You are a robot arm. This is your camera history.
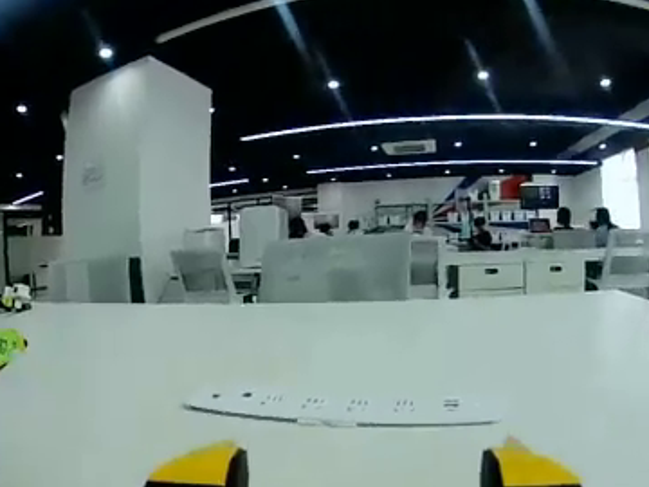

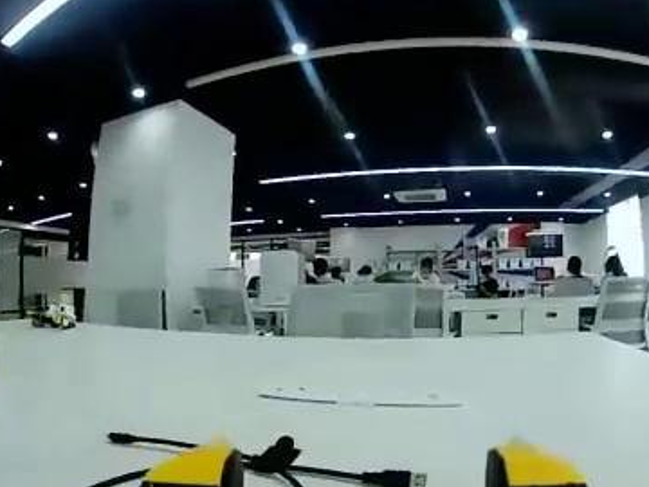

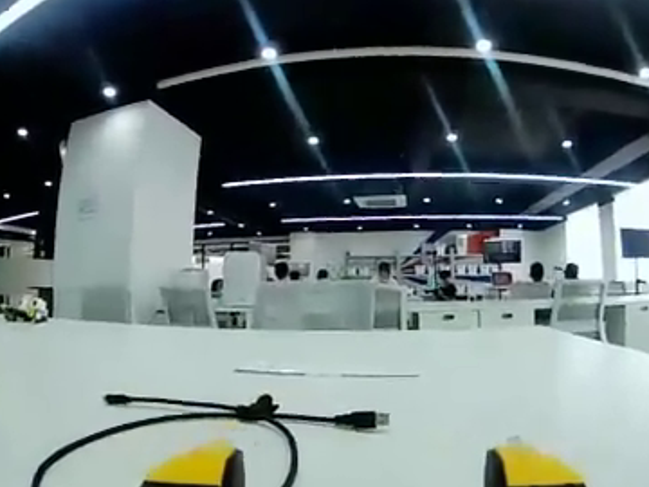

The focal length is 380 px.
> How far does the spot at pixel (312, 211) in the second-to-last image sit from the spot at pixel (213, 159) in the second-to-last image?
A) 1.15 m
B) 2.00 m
B
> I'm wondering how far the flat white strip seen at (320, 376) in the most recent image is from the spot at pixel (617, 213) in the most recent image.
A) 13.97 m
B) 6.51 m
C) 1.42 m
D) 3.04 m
B
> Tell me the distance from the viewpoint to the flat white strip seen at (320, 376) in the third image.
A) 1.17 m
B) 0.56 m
B
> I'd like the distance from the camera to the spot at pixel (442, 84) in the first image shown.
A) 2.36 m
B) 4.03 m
B
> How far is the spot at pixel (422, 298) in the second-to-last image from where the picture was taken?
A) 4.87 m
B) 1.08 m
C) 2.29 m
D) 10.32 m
C
